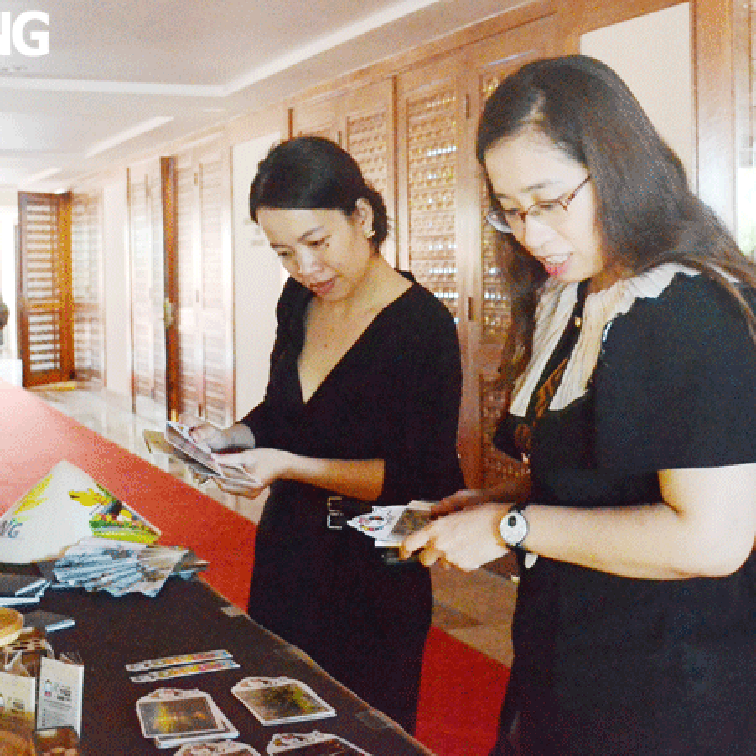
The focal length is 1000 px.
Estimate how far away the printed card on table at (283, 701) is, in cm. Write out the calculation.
Endpoints: (231, 688), (335, 714)
True size ≈ 15.4 cm
Size in the image = sqrt((335 - 231)^2 + (714 - 688)^2) = 107 px
Depth = focal length * true size / size in the image = 1000 * 15.4 / 107 = 143.9 cm
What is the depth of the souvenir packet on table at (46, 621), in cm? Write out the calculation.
Endpoints: (23, 614), (74, 626)
True size ≈ 9.3 cm
Size in the image = sqrt((74 - 23)^2 + (626 - 614)^2) = 52 px
Depth = focal length * true size / size in the image = 1000 * 9.3 / 52 = 178.8 cm
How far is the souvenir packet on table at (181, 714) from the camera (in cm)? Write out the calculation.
Endpoints: (142, 734), (229, 721)
True size ≈ 12.1 cm
Size in the image = sqrt((229 - 142)^2 + (734 - 721)^2) = 88 px
Depth = focal length * true size / size in the image = 1000 * 12.1 / 88 = 137.5 cm
